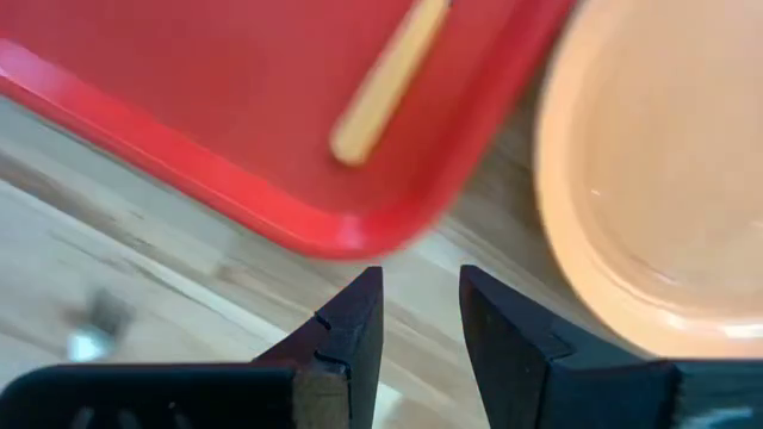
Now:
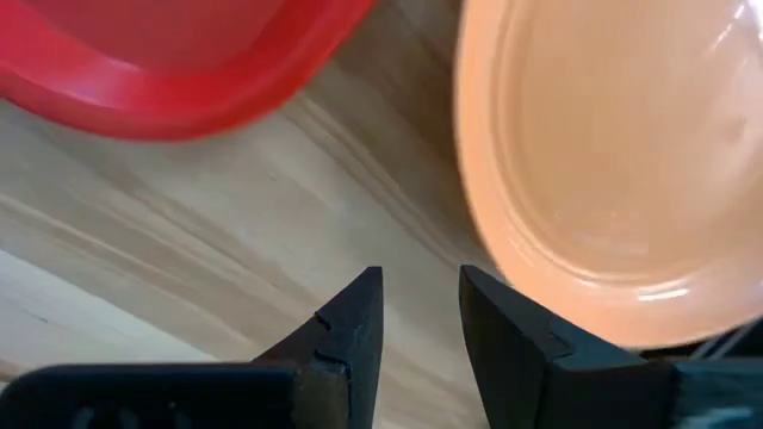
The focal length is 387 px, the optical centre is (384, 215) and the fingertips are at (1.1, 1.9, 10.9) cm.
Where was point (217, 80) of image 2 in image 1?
[389, 213]
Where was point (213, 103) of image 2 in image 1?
[391, 230]
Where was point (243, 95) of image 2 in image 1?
[408, 222]
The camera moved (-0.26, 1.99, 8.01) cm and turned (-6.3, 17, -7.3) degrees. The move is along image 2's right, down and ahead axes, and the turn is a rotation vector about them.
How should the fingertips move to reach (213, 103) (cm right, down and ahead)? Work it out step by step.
In image 1: (391, 230)
Lens distortion: small
Corrected for the turn = (391, 230) rotated by (6.3, -17, 7.3) degrees = (274, 180)
Parallax in y = 180 - 103 = 77 px
Pixels from centre = 180 - 215 = -35 px
Depth = (focal length * move down - pixels from centre * move ahead) / parallax = (387 * 1.99 - (-35) * 8.01) / 77 = (770.13 - (-280.35)) / 77 = 1050.48 / 77 = 13.6 cm
Right of the camera = (x - centre x) * depth / focal length = (213 - 384) * 13.6 / 387 = -6.0 cm
Down from the camera = (y - centre y) * depth / focal length = (103 - 215) * 13.6 / 387 = -3.9 cm
From the fingertips = (right, down, depth) - fingertips = (-6.0, -3.9, 13.6) - (1.1, 1.9, 10.9) = (-7.1, -5.8, 2.7) cm
If I closed now, would that point be between the fingertips? no
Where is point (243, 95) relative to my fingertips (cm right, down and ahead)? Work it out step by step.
In image 1: (408, 222)
Lens distortion: small
Corrected for the turn = (408, 222) rotated by (6.3, -17, 7.3) degrees = (293, 174)
Parallax in y = 174 - 95 = 79 px
Pixels from centre = 174 - 215 = -41 px
Depth = (focal length * move down - pixels from centre * move ahead) / parallax = (387 * 1.99 - (-41) * 8.01) / 79 = (770.13 - (-328.41)) / 79 = 1098.54 / 79 = 13.9 cm
Right of the camera = (x - centre x) * depth / focal length = (243 - 384) * 13.9 / 387 = -5.1 cm
Down from the camera = (y - centre y) * depth / focal length = (95 - 215) * 13.9 / 387 = -4.3 cm
From the fingertips = (right, down, depth) - fingertips = (-5.1, -4.3, 13.9) - (1.1, 1.9, 10.9) = (-6.2, -6.2, 3.0) cm
If I closed now, would that point be between the fingertips? no
